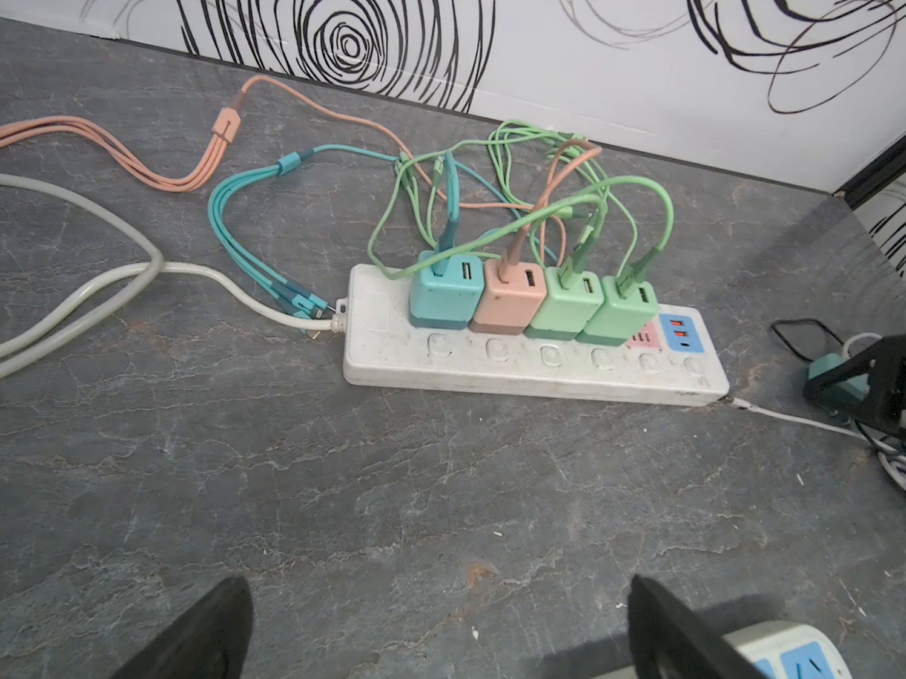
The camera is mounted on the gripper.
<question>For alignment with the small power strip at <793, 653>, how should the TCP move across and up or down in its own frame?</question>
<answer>Right 209mm; down 161mm.</answer>
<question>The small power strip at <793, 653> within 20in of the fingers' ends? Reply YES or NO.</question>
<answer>YES.</answer>
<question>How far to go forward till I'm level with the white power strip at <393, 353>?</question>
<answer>Around 176mm.</answer>
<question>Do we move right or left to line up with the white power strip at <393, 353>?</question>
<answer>Left.</answer>
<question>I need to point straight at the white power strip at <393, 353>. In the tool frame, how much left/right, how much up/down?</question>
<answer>Left 27mm; down 25mm.</answer>
